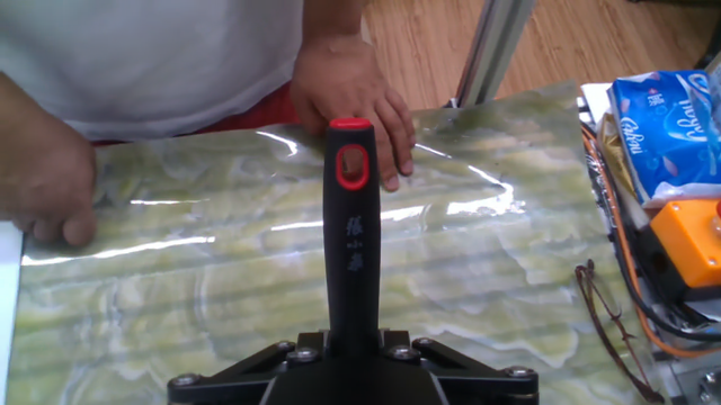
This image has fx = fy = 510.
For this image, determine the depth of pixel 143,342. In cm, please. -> 47.0cm
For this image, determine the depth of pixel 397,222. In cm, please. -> 52.9cm
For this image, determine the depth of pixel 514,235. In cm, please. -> 52.3cm
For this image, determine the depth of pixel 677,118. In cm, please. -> 49.6cm
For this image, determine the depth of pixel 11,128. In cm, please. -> 41.9cm
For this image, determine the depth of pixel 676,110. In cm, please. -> 50.1cm
